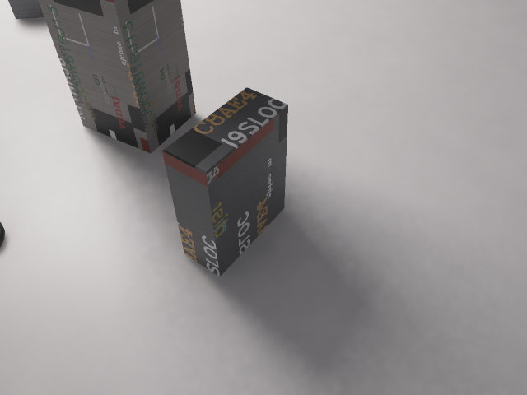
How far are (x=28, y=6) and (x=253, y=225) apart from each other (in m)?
0.413

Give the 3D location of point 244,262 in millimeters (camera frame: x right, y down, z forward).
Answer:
(-12, 42, 296)

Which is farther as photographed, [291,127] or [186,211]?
[291,127]

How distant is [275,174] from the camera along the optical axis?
0.950ft

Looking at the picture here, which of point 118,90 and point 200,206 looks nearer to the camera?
point 200,206

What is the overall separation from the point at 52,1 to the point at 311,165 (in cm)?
21.2

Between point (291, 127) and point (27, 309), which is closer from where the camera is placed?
point (27, 309)

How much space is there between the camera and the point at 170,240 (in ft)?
1.013

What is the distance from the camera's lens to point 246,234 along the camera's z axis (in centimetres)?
29.3

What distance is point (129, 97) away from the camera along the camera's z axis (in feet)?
1.096

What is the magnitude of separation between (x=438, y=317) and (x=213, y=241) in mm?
137

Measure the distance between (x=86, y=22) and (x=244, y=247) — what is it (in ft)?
0.591

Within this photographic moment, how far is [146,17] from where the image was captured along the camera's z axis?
1.015 ft

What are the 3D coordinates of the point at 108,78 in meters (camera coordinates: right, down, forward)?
(-0.111, -0.085, 0.332)

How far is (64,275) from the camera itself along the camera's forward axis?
290 mm

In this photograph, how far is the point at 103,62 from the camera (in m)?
0.323

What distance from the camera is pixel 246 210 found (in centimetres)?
27.8
